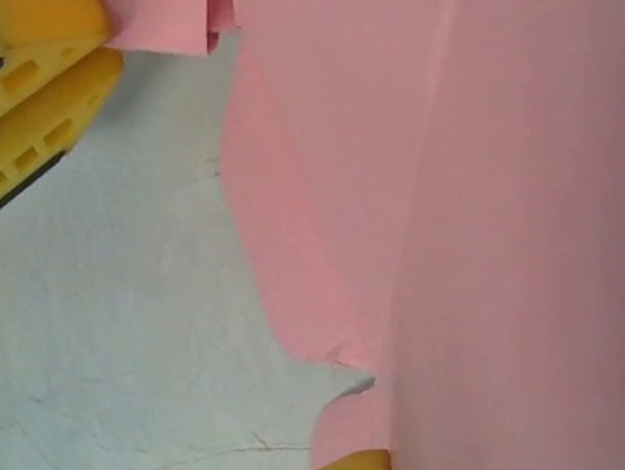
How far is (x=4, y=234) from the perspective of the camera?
13.30 inches

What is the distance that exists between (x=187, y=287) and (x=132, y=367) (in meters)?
0.043

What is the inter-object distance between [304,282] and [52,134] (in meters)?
0.089

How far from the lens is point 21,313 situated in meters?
0.322

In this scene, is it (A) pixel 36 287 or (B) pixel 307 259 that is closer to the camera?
(B) pixel 307 259

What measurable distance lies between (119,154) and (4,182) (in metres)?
0.056

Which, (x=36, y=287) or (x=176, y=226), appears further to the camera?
(x=36, y=287)

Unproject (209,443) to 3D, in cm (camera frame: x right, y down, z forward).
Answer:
(-3.0, 6.2, 22.1)

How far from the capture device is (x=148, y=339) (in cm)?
24.8

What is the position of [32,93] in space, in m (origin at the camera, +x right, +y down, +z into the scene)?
(-0.076, -0.039, 0.207)

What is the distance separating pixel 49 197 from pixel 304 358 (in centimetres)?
16.3

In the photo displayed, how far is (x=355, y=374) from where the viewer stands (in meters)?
0.177

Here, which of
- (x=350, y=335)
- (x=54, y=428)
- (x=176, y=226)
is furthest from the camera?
(x=54, y=428)

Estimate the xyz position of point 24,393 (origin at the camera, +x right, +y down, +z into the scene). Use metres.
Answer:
(-0.119, 0.066, 0.319)

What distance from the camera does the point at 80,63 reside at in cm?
21.1

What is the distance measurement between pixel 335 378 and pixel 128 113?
0.130 m

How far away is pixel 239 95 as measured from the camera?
0.205 m

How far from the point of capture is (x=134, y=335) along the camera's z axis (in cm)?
25.4

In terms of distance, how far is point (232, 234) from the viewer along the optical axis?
0.705ft

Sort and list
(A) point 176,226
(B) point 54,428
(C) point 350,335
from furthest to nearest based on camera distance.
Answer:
(B) point 54,428, (A) point 176,226, (C) point 350,335

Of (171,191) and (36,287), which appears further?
(36,287)

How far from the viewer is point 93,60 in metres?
0.212

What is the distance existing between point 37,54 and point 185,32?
0.124 feet
